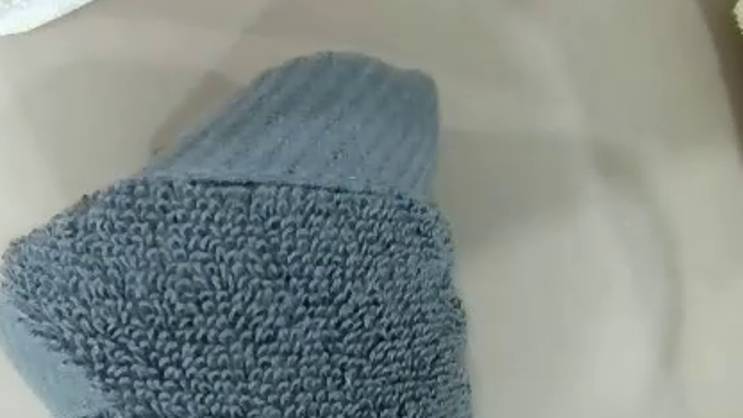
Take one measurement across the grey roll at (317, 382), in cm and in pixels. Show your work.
Real span: about 6.4 cm
Endpoints: (52, 417), (465, 364)
Span in the image = sqrt((465 - 52)^2 + (417 - 364)^2) = 416 px
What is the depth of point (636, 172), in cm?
14.7
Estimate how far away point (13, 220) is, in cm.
15.0
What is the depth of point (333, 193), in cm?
9.0
